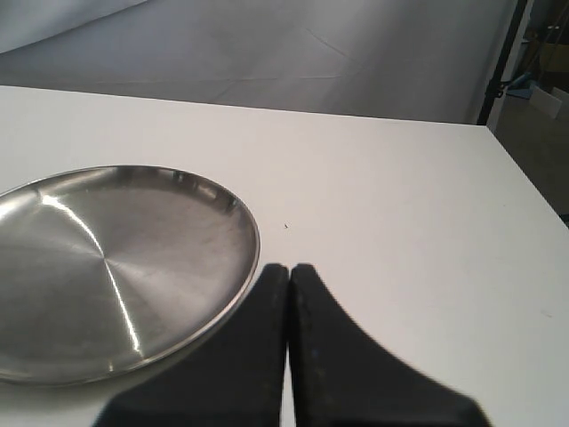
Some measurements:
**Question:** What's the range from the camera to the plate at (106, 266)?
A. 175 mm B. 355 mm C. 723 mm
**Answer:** B.

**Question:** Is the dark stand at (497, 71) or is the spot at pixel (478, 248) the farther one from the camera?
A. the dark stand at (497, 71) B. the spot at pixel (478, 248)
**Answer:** A.

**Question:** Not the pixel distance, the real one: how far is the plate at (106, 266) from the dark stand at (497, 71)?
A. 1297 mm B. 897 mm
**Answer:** B.

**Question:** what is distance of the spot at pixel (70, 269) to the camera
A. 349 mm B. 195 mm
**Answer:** A.

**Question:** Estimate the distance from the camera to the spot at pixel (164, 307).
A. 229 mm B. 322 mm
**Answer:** B.

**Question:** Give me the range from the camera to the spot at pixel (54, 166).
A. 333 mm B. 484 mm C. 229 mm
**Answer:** B.

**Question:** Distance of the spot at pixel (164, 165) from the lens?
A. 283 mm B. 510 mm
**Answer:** B.

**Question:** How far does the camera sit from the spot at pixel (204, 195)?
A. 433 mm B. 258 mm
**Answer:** A.

